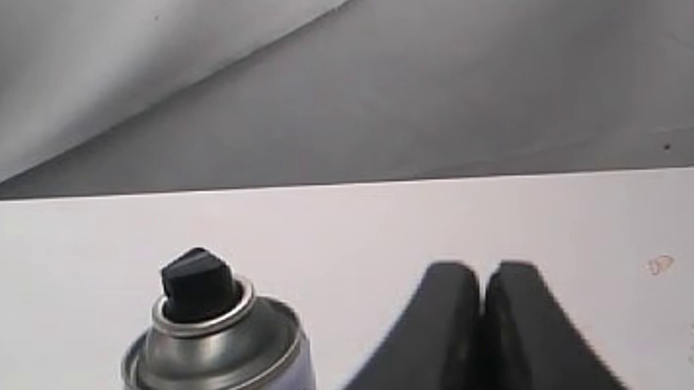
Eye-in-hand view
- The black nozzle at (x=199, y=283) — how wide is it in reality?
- 22 millimeters
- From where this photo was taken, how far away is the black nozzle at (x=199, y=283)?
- 300 millimeters
